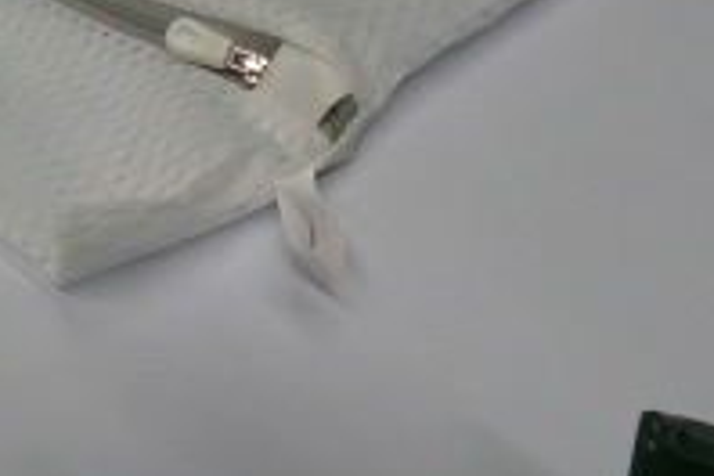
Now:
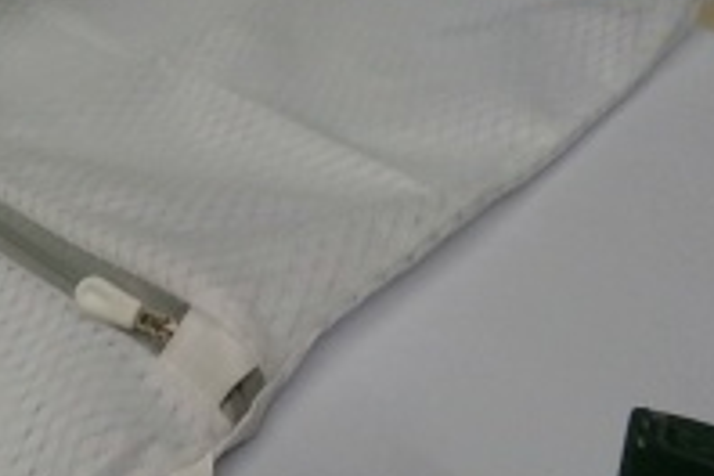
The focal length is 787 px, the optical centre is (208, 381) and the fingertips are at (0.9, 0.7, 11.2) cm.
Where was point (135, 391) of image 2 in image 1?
[233, 116]
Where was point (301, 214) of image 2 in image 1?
out of view
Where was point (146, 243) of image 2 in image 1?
out of view
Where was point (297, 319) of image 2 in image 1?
[386, 56]
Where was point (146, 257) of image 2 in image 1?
[234, 2]
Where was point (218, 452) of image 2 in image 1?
[317, 167]
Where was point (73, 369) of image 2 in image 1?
[169, 100]
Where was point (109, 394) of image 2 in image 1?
[208, 117]
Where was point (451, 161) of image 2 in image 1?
out of view
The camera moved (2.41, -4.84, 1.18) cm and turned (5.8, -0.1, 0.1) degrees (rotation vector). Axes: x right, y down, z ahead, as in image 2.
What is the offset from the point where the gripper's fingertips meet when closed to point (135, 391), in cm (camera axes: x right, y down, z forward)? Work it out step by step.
In image 1: (233, 116)
Lens distortion: small
Corrected for the turn = (233, 116) rotated by (-5.8, 0.1, -0.1) degrees = (233, 202)
Shift in y = 202 - 391 = -189 px
Pixels from centre = 202 - 381 = -179 px
Depth = (focal length * move down - pixels from centre * move ahead) / shift = (787 * (-4.84) - (-179) * 1.18) / (-189) = (-3809.08 - (-211.22)) / (-189) = -3597.86 / (-189) = 19.0 cm
Right of the camera = (x - centre x) * depth / focal length = (135 - 208) * 19.0 / 787 = -1.8 cm
Down from the camera = (y - centre y) * depth / focal length = (391 - 381) * 19.0 / 787 = 0.2 cm
From the fingertips = (right, down, depth) - fingertips = (-1.8, 0.2, 19.0) - (0.9, 0.7, 11.2) = (-2.7, -0.5, 7.8) cm
If I closed now, would that point be between the fingertips? no
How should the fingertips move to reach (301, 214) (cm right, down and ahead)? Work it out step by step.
In image 1: out of view, so can't triangulate
Depth by eye ≈ 23.5 cm
Right of the camera = (x - centre x) * depth / focal length = (301 - 208) * 23.5 / 787 = 2.8 cm
Down from the camera = (y - centre y) * depth / focal length = (214 - 381) * 23.5 / 787 = -5.0 cm
From the fingertips = (right, down, depth) - fingertips = (2.8, -5.0, 23.5) - (0.9, 0.7, 11.2) = (1.9, -5.7, 12.3) cm
If I closed now, would that point be between the fingertips? no
